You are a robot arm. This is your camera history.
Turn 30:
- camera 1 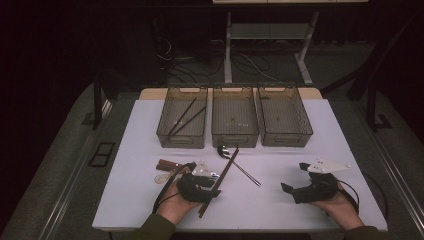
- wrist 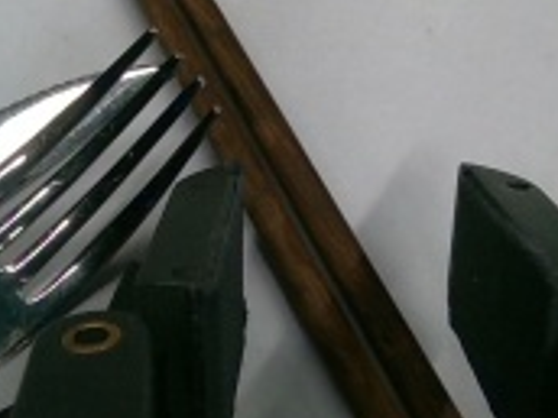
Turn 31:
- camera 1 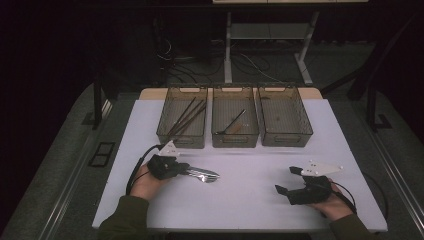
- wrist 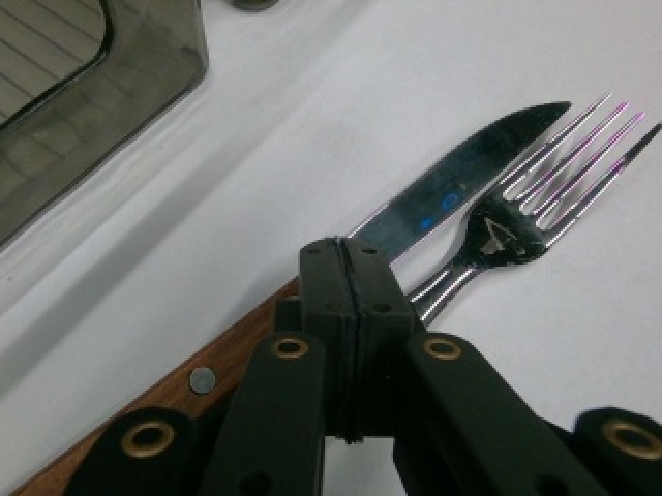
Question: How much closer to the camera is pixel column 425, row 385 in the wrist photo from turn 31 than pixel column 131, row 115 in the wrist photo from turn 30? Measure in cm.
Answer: 6.0

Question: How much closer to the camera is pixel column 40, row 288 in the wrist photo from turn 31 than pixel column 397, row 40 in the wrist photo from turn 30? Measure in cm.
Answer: 2.2

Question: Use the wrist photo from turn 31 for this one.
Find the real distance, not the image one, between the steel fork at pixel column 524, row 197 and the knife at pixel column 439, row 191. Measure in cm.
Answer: 2.7

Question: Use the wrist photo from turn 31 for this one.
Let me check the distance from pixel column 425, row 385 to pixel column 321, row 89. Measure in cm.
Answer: 11.8

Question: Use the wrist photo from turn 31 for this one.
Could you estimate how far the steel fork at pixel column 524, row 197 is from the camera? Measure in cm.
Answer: 14.3

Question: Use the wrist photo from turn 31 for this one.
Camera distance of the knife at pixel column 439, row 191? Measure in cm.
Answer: 13.8

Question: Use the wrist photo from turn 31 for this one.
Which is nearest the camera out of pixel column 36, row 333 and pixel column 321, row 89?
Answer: pixel column 36, row 333

